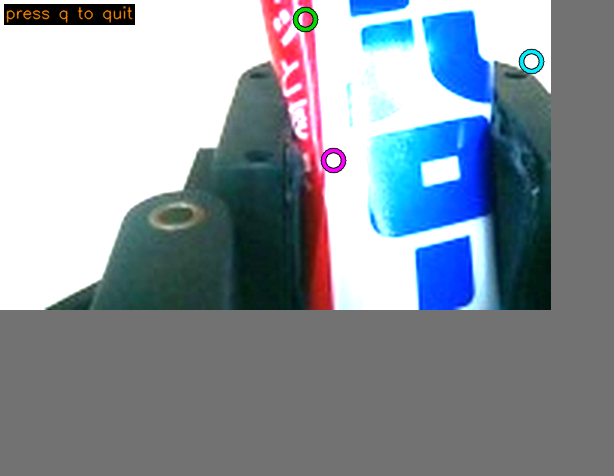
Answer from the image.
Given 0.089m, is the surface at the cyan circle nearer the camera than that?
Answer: No.
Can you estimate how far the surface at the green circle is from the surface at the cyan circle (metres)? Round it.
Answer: Around 0.07m.
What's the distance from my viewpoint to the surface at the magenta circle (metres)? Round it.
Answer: Around 0.09m.
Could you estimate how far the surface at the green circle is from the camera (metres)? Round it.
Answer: Around 0.09m.
